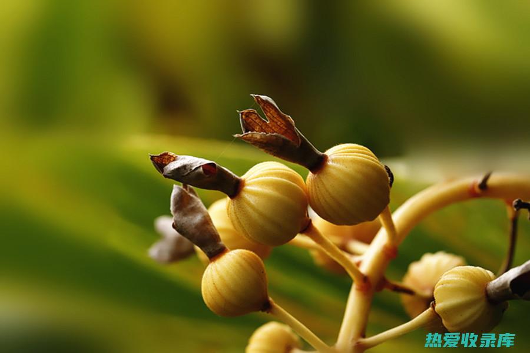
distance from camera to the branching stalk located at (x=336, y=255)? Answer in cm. 21.6
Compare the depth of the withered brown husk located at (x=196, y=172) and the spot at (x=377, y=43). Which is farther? spot at (x=377, y=43)
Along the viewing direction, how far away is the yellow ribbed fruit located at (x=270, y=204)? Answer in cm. 20.1
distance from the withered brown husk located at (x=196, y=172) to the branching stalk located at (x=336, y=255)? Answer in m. 0.041
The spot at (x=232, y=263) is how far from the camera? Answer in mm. 208
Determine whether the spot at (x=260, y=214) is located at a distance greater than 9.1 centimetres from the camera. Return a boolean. True
